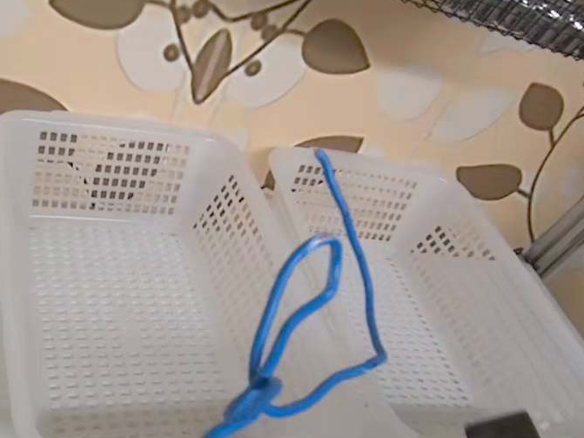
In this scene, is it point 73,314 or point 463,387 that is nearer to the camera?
point 73,314

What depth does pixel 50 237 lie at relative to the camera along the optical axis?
22.20 inches

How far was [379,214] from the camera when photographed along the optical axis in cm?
78.5

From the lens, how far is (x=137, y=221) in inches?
25.04

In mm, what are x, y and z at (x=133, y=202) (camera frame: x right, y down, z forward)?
(-175, -17, 629)

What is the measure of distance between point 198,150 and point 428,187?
300 millimetres

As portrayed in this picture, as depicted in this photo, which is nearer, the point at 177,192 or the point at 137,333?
the point at 137,333

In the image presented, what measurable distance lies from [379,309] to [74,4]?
0.452m

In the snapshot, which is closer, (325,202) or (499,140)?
(325,202)

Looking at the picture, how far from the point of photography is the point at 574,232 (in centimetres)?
95.3

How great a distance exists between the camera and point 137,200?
63.4 centimetres

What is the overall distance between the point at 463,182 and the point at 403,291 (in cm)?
16.7

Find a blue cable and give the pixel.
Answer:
(261, 391)

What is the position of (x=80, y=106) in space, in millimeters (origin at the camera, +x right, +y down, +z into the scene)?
(-214, -107, 571)

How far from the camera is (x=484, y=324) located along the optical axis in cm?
71.2

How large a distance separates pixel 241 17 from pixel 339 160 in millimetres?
210

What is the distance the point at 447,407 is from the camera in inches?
25.78

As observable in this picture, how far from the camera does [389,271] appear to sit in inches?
30.87
